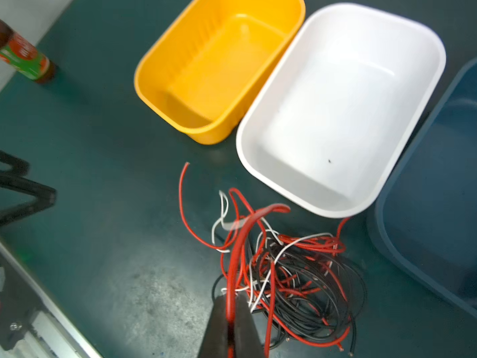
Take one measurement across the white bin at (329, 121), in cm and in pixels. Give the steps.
Actual size ≈ 16.4 cm
Opposite edges: (276, 68), (407, 140)
Apparent size = sqrt((407 - 276)^2 + (140 - 68)^2) = 149 px
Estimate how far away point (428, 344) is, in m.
0.236
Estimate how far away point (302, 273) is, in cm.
25.6
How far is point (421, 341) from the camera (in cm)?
23.8
